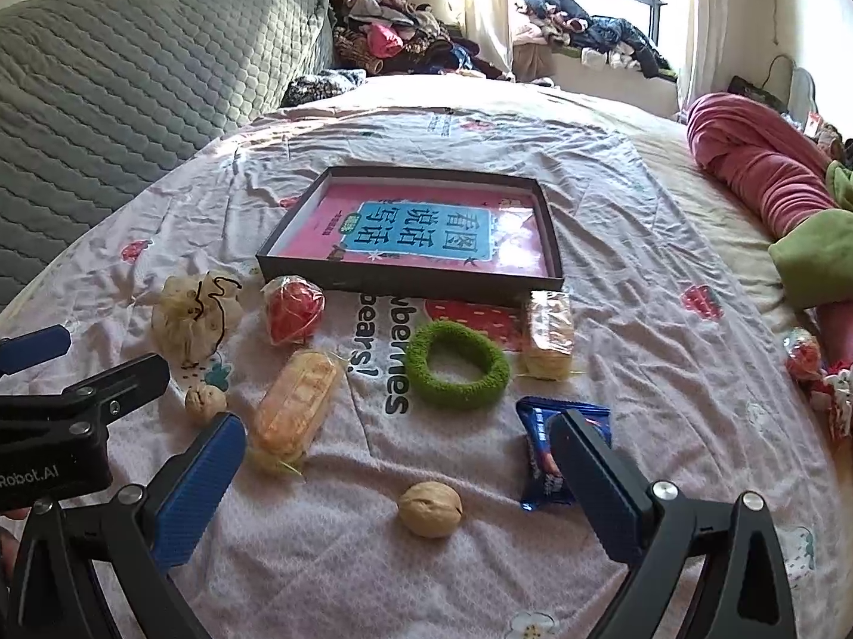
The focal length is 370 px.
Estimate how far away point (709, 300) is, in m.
0.315
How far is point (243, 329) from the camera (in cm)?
31.7
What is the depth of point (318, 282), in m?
0.362
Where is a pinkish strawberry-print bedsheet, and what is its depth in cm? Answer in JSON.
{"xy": [302, 573], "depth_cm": 15.8}
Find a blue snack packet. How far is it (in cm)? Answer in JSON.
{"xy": [547, 487], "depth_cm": 18.0}
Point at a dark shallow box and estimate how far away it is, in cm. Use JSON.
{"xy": [308, 245], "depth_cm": 41.2}
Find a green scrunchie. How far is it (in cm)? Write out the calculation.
Pixel: (470, 344)
Edges: (408, 345), (503, 390)
Span in pixels = √((503 − 408)² + (390 − 345)²) = 105 px
Real span ≈ 7.7 cm
Depth = focal length × real span ÷ span in pixels = 370 × 7.7 ÷ 105 = 27.1 cm
